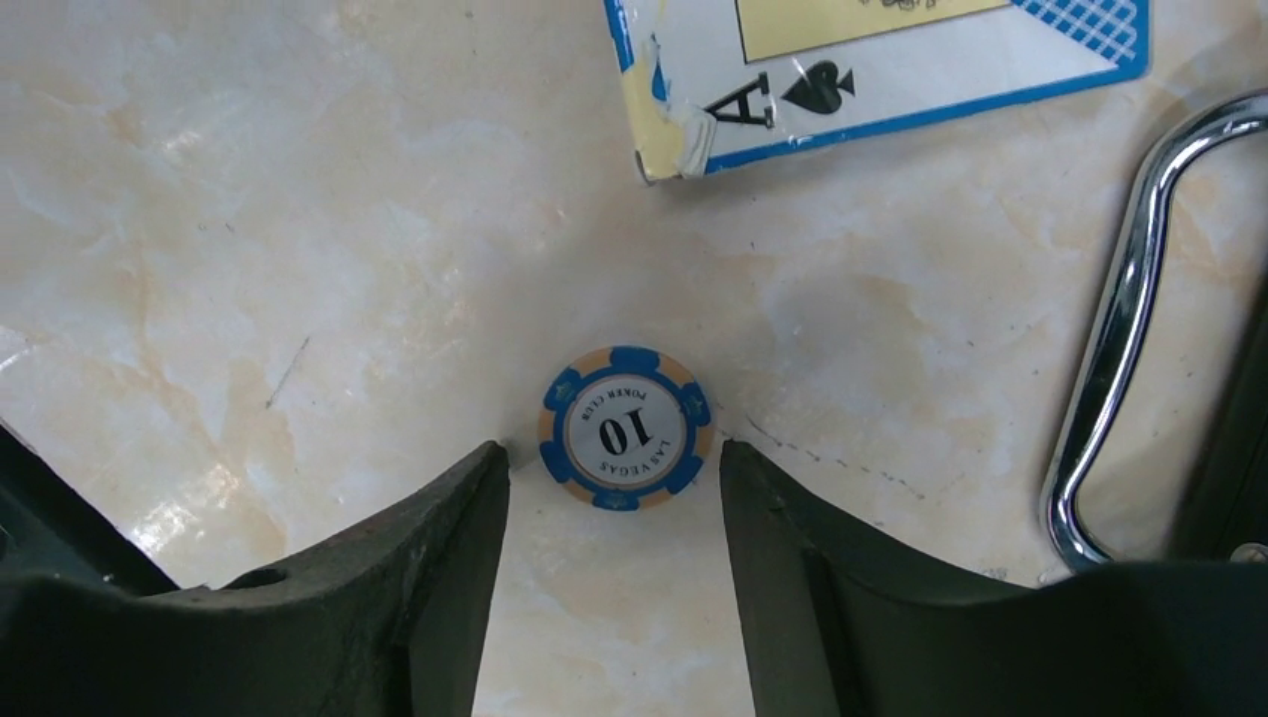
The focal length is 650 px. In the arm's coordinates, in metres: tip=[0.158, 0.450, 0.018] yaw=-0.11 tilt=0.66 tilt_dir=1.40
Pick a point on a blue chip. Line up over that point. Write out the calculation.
Blue chip: at (624, 427)
Spot straight below the gripper: (616, 448)
Gap right in the image ≈ 0.002 m
Gap up in the image ≈ 0.005 m
Image right, in the arm's axes = (cos(yaw), sin(yaw)) = (cos(-0.11), sin(-0.11)) = (0.994, -0.110)
Image up, in the arm's axes = (-sin(yaw), cos(yaw)) = (0.110, 0.994)
Move = gap right * image right + gap up * image up = 0.002 * (0.994, -0.110) + 0.005 * (0.110, 0.994) = (0.003, 0.005) m
Target = tip + move = (0.158, 0.450) + (0.003, 0.005) = (0.161, 0.455) m
Length of the move = sqrt(0.003^2 + 0.005^2) = 0.006 m
Lined up before the move (within 0.02 m)? 0.006 < 0.02, so yes
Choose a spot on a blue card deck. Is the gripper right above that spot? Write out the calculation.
Blue card deck: at (884, 61)
Spot straight below the gripper: (616, 448)
Gap right in the image ≈ 0.046 m
Gap up in the image ≈ 0.079 m
Image right, in the arm's axes = (cos(yaw), sin(yaw)) = (cos(-0.11), sin(-0.11)) = (0.994, -0.110)
Image up, in the arm's axes = (-sin(yaw), cos(yaw)) = (0.110, 0.994)
Move = gap right * image right + gap up * image up = 0.046 * (0.994, -0.110) + 0.079 * (0.110, 0.994) = (0.054, 0.073) m
Target = tip + move = (0.158, 0.450) + (0.054, 0.073) = (0.212, 0.523) m
Length of the move = sqrt(0.054^2 + 0.073^2) = 0.091 m
Lined up (within 0.02 m)? 0.091 >= 0.02, so no
